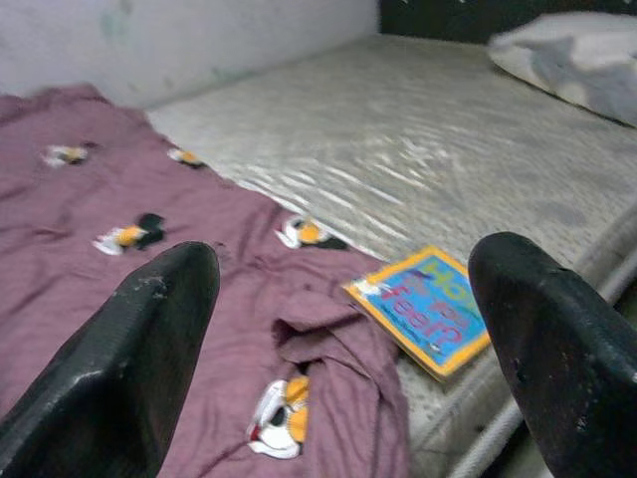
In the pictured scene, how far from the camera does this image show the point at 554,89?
1.072 meters

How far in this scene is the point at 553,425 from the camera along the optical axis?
7.0cm

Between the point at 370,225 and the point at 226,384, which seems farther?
the point at 370,225

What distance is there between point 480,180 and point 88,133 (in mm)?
982

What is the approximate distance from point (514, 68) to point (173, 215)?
3.535 feet

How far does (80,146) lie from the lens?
103.6cm

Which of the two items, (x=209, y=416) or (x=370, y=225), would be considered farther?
(x=370, y=225)

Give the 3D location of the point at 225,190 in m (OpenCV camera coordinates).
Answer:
(-0.193, -0.096, 0.818)

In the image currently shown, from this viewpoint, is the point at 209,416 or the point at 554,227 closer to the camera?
the point at 209,416

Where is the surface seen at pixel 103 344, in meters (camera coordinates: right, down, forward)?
(-0.032, 0.016, 0.060)

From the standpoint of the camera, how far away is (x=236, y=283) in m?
0.590

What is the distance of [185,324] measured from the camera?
0.266ft

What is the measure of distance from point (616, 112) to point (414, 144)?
1.506 ft

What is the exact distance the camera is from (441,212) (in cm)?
71.2

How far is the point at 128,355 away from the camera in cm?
5.9

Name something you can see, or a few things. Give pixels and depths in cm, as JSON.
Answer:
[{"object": "pillow", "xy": [577, 61], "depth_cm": 98.6}, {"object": "bed", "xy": [438, 149], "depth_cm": 89.9}, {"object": "maroon blanket", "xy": [88, 279], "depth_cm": 64.8}, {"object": "book", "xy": [426, 309], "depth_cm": 50.6}]

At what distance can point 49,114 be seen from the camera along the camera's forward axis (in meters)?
1.103

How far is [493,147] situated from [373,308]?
0.570 metres
